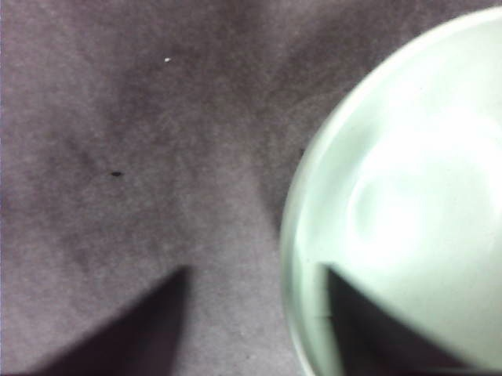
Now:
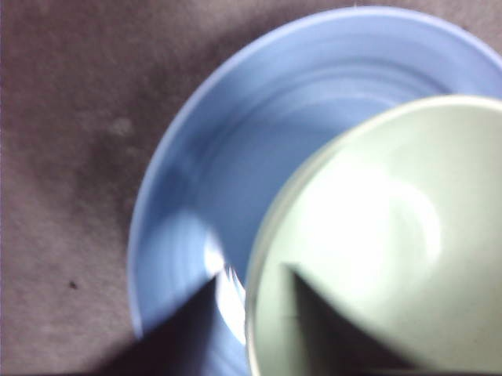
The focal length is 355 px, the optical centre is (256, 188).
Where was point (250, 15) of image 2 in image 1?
out of view
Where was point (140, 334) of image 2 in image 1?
on the gripper
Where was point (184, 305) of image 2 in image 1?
on the gripper
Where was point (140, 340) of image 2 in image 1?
on the gripper
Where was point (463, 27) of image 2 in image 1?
out of view
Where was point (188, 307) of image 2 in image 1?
on the gripper
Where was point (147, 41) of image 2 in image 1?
out of view
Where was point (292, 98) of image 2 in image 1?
out of view
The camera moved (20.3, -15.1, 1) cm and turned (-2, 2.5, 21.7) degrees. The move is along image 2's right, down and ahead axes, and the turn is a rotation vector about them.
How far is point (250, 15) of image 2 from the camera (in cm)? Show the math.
In image 1: out of view, so can't triangulate
Estimated depth ~ 15.9 cm
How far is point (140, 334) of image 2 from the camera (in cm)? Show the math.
In image 1: it moves with the camera, so can't triangulate
Estimated depth ~ 8.0 cm
